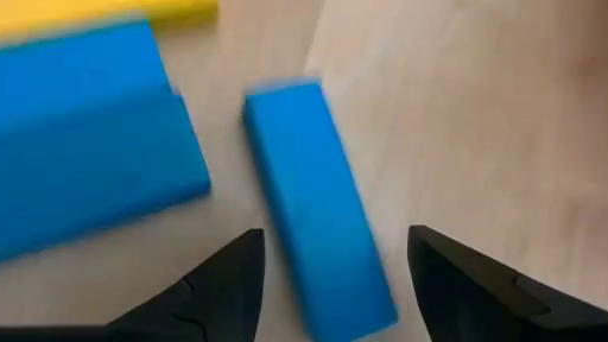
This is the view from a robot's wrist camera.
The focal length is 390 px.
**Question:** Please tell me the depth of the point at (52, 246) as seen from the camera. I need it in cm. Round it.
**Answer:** about 10 centimeters

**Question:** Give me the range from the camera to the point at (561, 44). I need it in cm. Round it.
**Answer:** about 16 centimeters

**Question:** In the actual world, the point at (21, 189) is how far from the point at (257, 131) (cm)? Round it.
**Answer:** about 6 centimeters

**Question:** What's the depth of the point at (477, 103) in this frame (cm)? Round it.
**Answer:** about 15 centimeters

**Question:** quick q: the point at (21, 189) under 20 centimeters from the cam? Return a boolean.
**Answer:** true

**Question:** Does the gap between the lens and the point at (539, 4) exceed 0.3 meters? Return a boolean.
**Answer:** false

